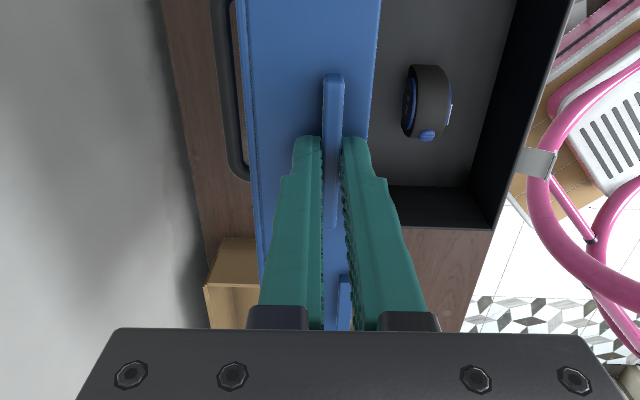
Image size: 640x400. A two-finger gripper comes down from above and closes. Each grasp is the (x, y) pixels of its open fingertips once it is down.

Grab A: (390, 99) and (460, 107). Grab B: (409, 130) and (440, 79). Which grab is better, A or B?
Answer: A

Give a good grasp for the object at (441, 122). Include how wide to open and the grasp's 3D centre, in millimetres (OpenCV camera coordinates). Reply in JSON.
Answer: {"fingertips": [[395, 103], [455, 105]], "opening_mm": 62, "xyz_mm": [110, -100, 384]}

